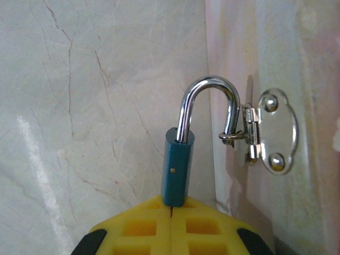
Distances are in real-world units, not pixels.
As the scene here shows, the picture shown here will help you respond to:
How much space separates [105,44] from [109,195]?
9.4 centimetres

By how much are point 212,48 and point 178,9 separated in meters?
0.037

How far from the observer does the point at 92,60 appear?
0.131m

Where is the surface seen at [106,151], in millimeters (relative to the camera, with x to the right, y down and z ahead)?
(-37, 14, 127)

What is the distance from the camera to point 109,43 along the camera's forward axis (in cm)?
13.2

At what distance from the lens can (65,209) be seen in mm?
122

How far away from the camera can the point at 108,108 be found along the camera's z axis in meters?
0.129

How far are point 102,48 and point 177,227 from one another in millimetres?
114

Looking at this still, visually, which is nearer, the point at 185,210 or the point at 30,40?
the point at 185,210

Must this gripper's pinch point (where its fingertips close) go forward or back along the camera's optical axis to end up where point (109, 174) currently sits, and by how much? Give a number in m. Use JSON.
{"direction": "forward", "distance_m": 0.033}

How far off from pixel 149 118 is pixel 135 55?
42 millimetres

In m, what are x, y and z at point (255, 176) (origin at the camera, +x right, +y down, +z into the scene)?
(0.032, 0.018, 0.076)

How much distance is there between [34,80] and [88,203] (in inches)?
3.23

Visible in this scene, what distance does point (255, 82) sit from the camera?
68 millimetres

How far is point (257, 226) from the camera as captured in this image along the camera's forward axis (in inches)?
2.92

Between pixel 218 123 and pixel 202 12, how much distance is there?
7.7 cm

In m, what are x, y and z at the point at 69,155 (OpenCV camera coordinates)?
(-0.059, 0.016, 0.125)

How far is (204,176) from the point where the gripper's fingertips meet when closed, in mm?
43

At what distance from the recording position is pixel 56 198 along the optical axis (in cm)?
12.2

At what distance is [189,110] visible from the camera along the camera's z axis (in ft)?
0.234

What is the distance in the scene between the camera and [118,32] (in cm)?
13.3

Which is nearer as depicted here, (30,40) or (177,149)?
(177,149)

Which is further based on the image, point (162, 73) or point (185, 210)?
point (162, 73)

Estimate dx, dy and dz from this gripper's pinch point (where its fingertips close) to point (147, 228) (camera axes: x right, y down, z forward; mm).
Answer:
(-8, -1, -21)

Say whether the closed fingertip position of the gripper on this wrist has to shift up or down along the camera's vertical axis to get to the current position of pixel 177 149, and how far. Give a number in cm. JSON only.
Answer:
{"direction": "up", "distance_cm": 2.8}
